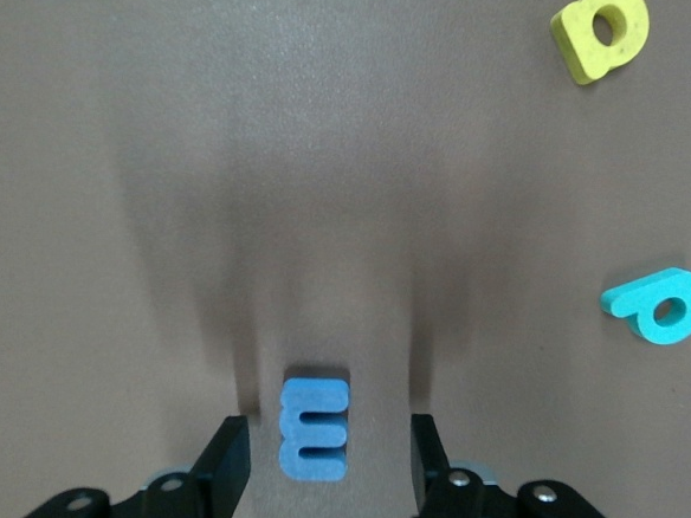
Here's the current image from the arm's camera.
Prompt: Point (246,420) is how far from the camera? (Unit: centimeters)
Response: 15.8 cm

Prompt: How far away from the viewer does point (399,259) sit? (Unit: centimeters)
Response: 15.7 cm

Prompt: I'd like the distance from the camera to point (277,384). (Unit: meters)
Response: 0.165 m

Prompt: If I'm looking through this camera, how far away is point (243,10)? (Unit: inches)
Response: 5.6 in

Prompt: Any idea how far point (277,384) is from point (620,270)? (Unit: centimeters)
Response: 12.9 cm

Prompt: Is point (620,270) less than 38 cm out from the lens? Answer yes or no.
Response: Yes

